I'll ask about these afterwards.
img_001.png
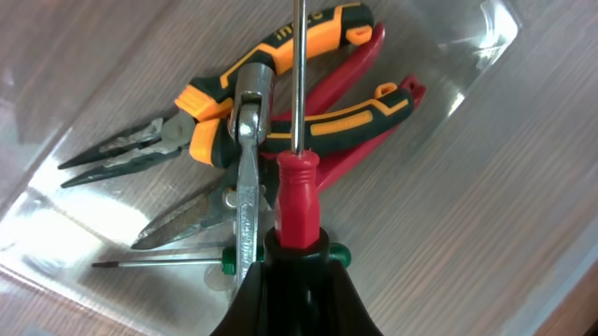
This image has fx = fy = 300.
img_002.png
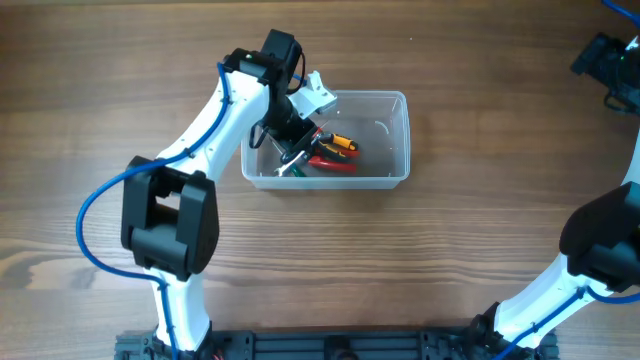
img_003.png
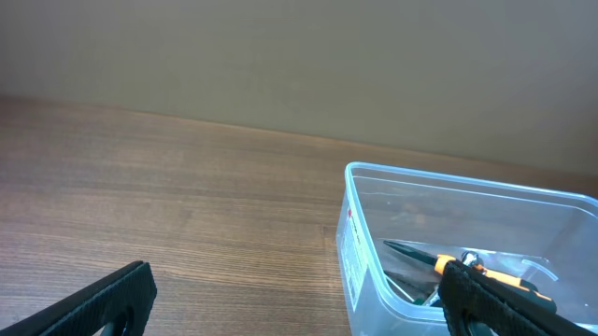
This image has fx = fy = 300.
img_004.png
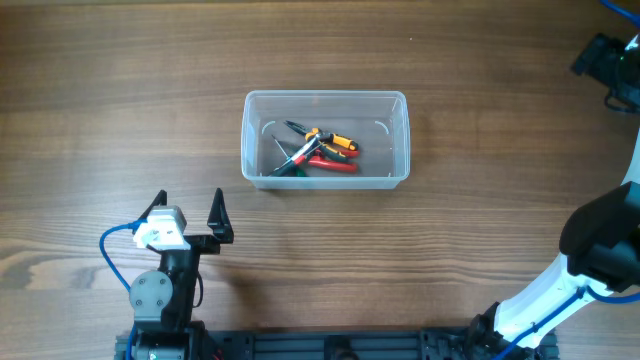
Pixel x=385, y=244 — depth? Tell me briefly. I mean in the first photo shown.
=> 8.0 inches, roughly.
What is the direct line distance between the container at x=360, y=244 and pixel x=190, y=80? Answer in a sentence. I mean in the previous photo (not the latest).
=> That's roughly 18.4 inches.
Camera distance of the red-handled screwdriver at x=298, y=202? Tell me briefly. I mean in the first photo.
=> Close to 3.1 inches.
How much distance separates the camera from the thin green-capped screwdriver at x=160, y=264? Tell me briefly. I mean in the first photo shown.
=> Approximately 6.6 inches.
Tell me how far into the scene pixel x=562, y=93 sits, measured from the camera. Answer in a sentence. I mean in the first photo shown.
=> The camera is 8.3 inches from pixel x=562, y=93.
